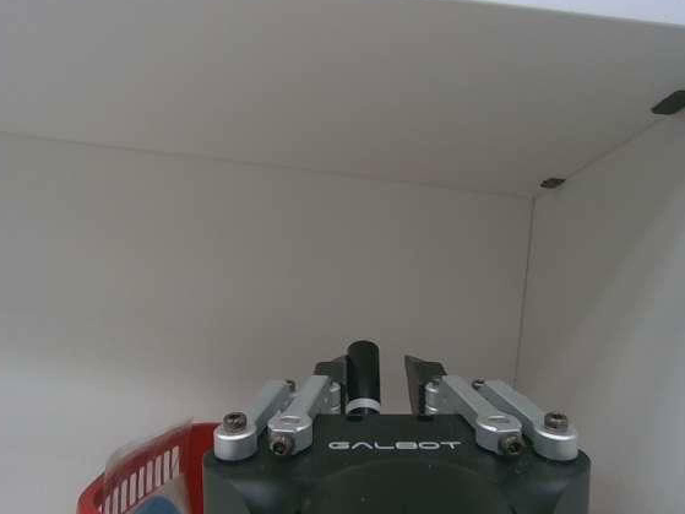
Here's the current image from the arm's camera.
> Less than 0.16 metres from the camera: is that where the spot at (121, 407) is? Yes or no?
no
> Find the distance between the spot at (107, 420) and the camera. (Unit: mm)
394
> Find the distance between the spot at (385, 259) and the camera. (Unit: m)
0.390
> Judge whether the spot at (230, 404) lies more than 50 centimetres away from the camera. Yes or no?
no
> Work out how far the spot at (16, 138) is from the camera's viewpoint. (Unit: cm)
41.0
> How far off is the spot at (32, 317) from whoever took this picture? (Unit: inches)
15.9
